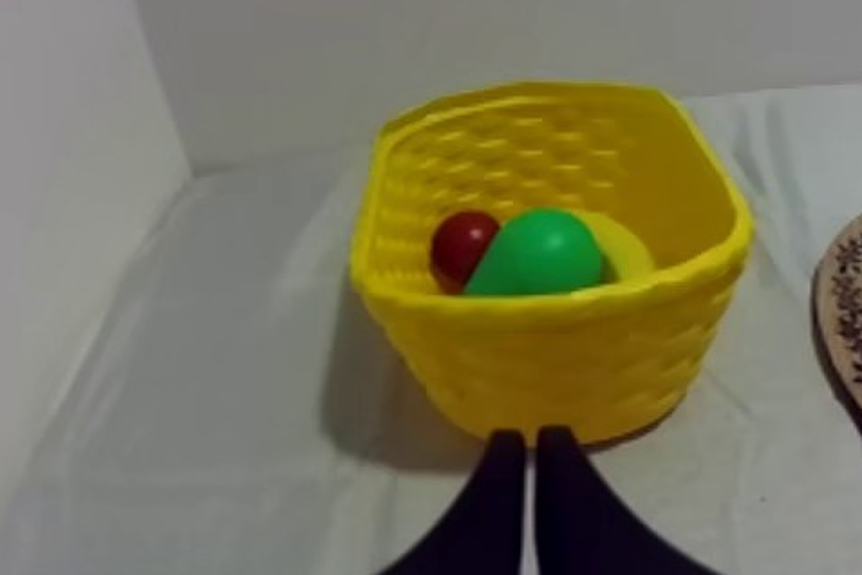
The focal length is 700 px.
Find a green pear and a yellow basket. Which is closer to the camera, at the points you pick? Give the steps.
Green pear: at (539, 254), depth ≈ 36.6 cm
Yellow basket: at (447, 353), depth ≈ 30.5 cm
Depths: 30.5 < 36.6
Closer: yellow basket
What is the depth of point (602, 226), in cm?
46.8
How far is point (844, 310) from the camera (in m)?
0.378
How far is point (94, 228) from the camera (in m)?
0.526
